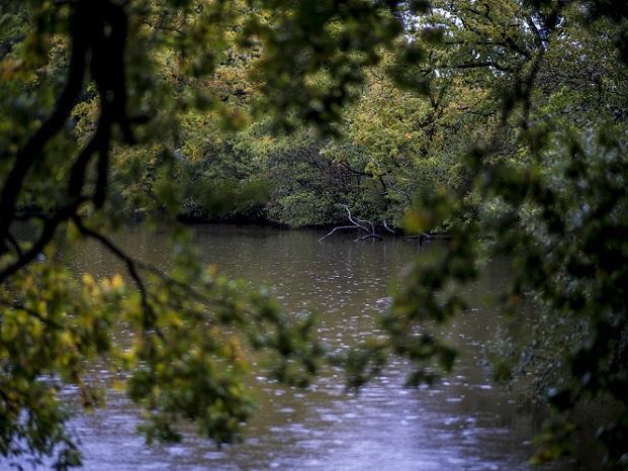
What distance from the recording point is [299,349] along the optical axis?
37.9ft

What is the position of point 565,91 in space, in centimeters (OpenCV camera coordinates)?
(546, -312, 4411)

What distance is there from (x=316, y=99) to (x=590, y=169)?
67.7 inches

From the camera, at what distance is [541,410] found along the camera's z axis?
26996 millimetres

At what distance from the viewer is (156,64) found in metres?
13.5

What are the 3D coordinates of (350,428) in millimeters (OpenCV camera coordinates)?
(476, 2521, 26611)

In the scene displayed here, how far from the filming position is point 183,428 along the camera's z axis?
26369mm

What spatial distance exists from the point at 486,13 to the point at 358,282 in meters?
8.43

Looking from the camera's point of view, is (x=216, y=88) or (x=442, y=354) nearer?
(x=442, y=354)

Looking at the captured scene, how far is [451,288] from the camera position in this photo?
5242 centimetres

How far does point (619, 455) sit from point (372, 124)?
229 ft

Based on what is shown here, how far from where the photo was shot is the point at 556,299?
9653 mm

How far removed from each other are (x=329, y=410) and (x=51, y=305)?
14.3 metres

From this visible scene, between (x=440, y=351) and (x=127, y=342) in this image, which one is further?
(x=127, y=342)

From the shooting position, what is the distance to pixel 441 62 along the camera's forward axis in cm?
5476

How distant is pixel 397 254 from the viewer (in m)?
76.7

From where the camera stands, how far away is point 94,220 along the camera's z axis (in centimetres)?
1154

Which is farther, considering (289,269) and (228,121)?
(289,269)

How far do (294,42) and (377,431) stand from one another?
16897 millimetres

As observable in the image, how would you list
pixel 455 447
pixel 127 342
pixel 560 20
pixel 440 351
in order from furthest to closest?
1. pixel 560 20
2. pixel 127 342
3. pixel 455 447
4. pixel 440 351

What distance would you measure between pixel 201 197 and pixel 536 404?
15051 millimetres

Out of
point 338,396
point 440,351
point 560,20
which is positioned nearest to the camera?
point 440,351

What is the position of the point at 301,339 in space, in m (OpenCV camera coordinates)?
(-0.07, 0.59, 11.54)
